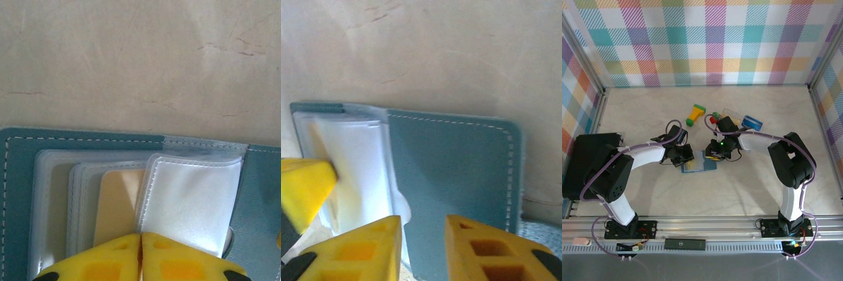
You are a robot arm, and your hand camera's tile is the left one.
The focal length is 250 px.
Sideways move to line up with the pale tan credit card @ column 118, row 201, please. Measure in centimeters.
0.7 cm to the left

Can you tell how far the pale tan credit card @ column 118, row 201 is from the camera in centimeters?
approximately 8.4 cm

